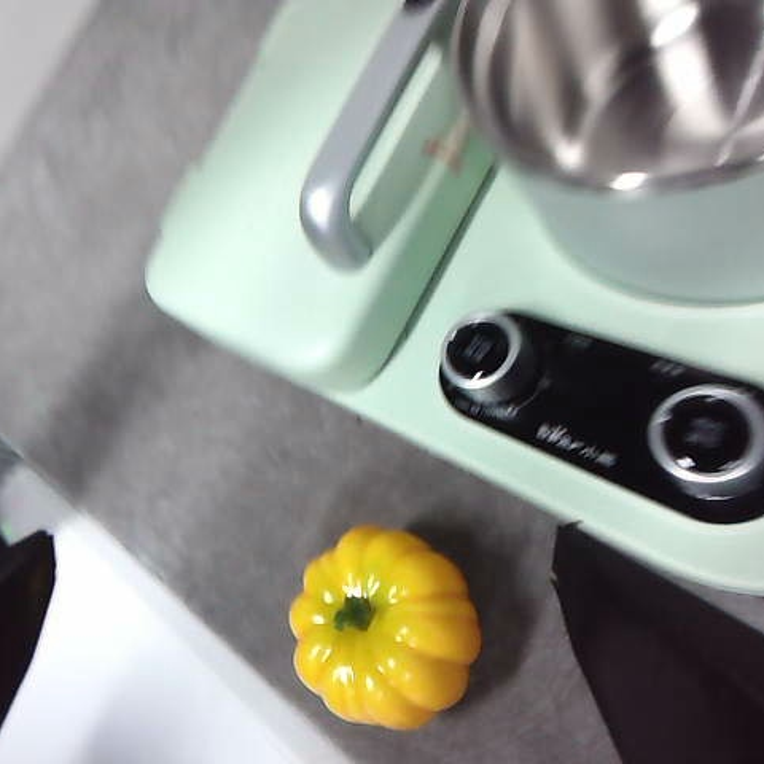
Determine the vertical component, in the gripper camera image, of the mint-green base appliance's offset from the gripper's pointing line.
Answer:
up: 11 millimeters
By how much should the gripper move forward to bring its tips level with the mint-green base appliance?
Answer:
~230 millimeters
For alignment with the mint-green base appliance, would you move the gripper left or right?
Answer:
right
